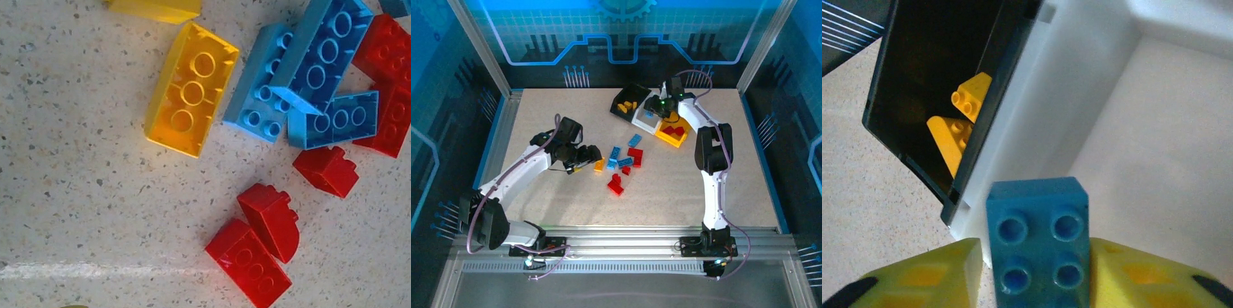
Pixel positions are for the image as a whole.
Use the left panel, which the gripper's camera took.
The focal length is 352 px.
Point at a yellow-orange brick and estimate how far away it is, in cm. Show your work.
Position in the image: (190, 90)
Edge pixels: (167, 146), (212, 33)
Size in pixels = √((212 − 167)² + (146 − 33)²) = 122 px
Real size ≈ 6.4 cm
Depth = focal length × real size ÷ size in pixels = 352 × 6.4 ÷ 122 = 18.5 cm
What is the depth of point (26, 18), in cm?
16.3
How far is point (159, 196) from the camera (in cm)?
21.8
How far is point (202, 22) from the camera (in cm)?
19.9
